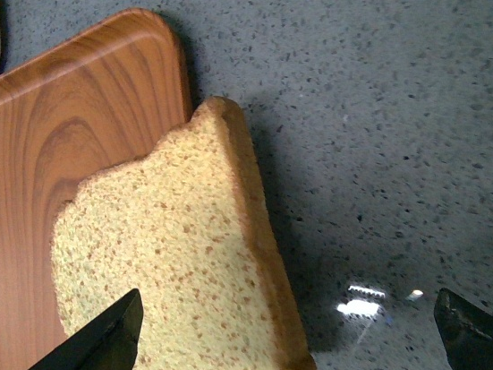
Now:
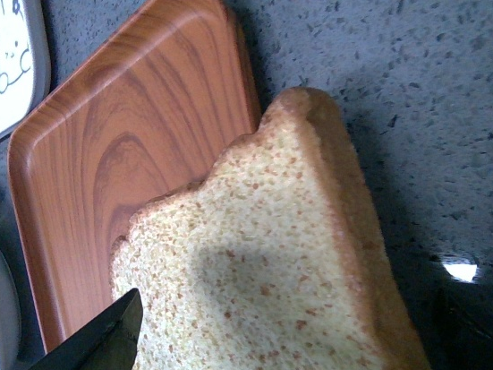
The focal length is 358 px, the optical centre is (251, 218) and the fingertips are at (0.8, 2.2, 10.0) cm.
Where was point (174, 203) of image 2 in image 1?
[121, 170]
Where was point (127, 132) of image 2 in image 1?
[77, 116]
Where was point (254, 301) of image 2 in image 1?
[178, 238]
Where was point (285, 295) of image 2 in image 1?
[200, 230]
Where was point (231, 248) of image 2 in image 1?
[164, 201]
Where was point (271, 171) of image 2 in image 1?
[197, 148]
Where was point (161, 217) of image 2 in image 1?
[109, 181]
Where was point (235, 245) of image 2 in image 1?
[168, 198]
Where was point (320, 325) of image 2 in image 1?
[221, 248]
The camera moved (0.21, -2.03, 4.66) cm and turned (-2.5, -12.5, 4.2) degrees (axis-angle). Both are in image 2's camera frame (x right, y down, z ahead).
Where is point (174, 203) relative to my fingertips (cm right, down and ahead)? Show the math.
Match in image 1: (121, 170)
Lens distortion: small
With the camera's turn undone = (121, 170) rotated by (2.5, 12.5, -4.2) degrees = (200, 163)
Parallax in y = 163 - 203 = -40 px
Pixels from centre = 163 - 218 = -55 px
Depth = (focal length * move down - pixels from centre * move ahead) / parallax = (358 * (-2.03) - (-55) * 4.66) / (-40) = (-726.74 - (-256.3)) / (-40) = -470.44 / (-40) = 11.8 cm
Right of the camera = (x - centre x) * depth / focal length = (174 - 251) * 11.8 / 358 = -2.5 cm
Down from the camera = (y - centre y) * depth / focal length = (203 - 218) * 11.8 / 358 = -0.5 cm
From the fingertips = (right, down, depth) - fingertips = (-2.5, -0.5, 11.8) - (0.8, 2.2, 10.0) = (-3.3, -2.7, 1.8) cm
Between the fingers? no
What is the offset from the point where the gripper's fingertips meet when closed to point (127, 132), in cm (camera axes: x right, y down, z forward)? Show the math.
Match in image 1: (77, 116)
Lens distortion: small
With the camera's turn undone = (77, 116) rotated by (2.5, 12.5, -4.2) degrees = (157, 117)
Parallax in x = 157 - 127 = 30 px
Pixels from centre = 157 - 251 = -94 px
Depth = (focal length * move right - pixels from centre * move ahead) / parallax = (358 * 0.21 - (-94) * 4.66) / 30 = (75.18 - (-438.04)) / 30 = 513.22 / 30 = 17.1 cm
Right of the camera = (x - centre x) * depth / focal length = (127 - 251) * 17.1 / 358 = -5.9 cm
Down from the camera = (y - centre y) * depth / focal length = (132 - 218) * 17.1 / 358 = -4.1 cm
From the fingertips = (right, down, depth) - fingertips = (-5.9, -4.1, 17.1) - (0.8, 2.2, 10.0) = (-6.7, -6.3, 7.1) cm
Between the fingers? no
